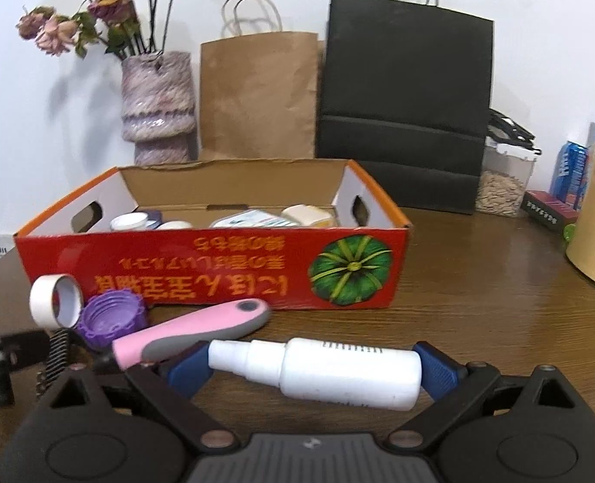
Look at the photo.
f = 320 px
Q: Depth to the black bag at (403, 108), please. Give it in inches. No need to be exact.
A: I'd say 16 in.
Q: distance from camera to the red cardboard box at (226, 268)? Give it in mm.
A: The camera is 218 mm from the red cardboard box at (226, 268).
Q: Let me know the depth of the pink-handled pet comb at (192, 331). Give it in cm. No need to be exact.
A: 19 cm, roughly.
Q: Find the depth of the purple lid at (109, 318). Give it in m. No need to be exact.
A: It's 0.20 m away.
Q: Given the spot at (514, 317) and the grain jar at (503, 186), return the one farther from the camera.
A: The grain jar at (503, 186) is deeper.
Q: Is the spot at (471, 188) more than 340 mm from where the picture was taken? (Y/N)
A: Y
